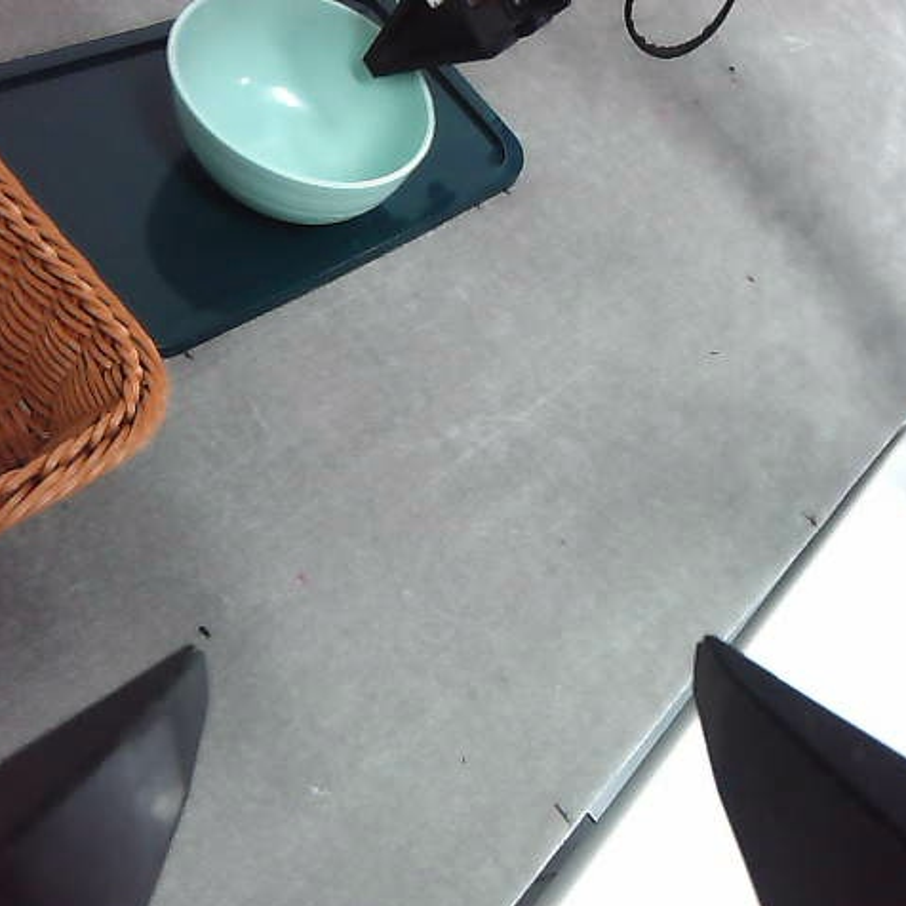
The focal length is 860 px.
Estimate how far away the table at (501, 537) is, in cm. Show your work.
Real size ~ 25.5 cm
Edge pixels: (293, 305), (665, 720)
Size in pixels = sqrt((665 - 293)**2 + (720 - 305)**2) = 557 px
Distance = focal length * real size / size in pixels = 860 * 25.5 / 557 = 39.4 cm
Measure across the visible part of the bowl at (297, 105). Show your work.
Real size ~ 11.9 cm
Edge pixels: (177, 112), (434, 112)
Size in pixels = 434 - 177 = 257 px
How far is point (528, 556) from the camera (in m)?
0.395
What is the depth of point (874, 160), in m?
0.651
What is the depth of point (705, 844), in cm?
36.6
